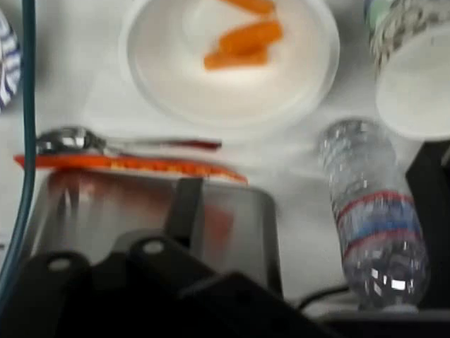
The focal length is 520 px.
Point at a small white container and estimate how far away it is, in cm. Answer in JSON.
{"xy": [240, 102], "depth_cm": 42.5}
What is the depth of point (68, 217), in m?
0.450
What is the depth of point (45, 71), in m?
0.417
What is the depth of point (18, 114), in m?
0.453
